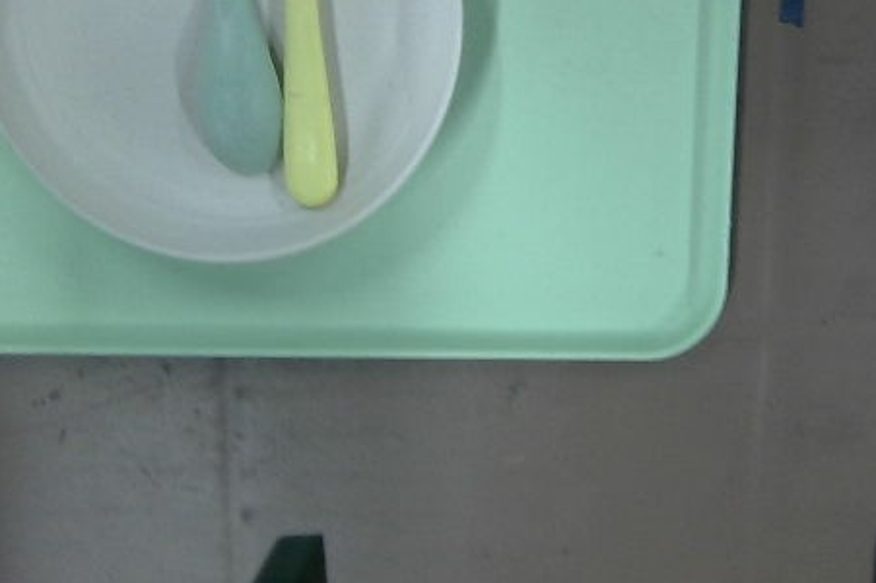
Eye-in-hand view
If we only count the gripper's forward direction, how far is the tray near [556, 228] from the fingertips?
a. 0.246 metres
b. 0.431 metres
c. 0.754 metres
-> a
